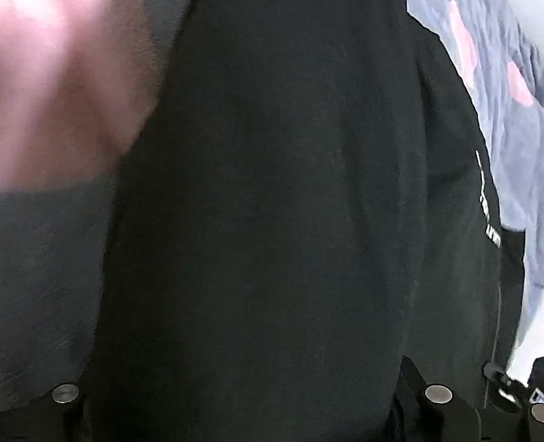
- d_depth(the spot at (x=72, y=372), the spot at (x=205, y=368)): 2.7 cm.
- lens-to-large black garment seen at (x=275, y=169) distance: 7.4 cm.
- the spot at (x=168, y=401) distance from viewpoint: 6.1 cm.
